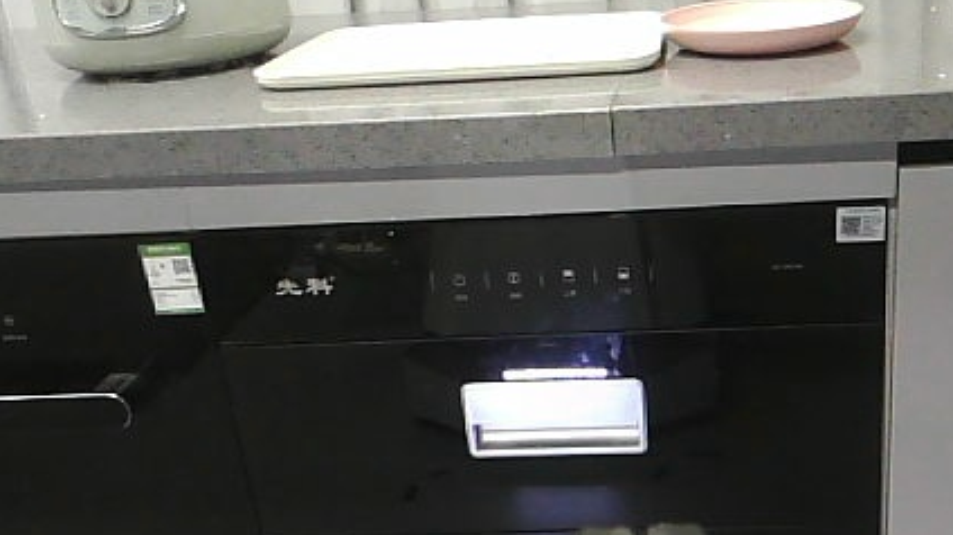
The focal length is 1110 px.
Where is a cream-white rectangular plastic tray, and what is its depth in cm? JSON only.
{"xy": [466, 57], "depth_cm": 107.1}
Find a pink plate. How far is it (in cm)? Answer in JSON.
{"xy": [684, 28], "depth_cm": 112.3}
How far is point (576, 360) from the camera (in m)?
0.982
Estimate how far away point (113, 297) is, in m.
0.979
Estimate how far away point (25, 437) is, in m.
1.036
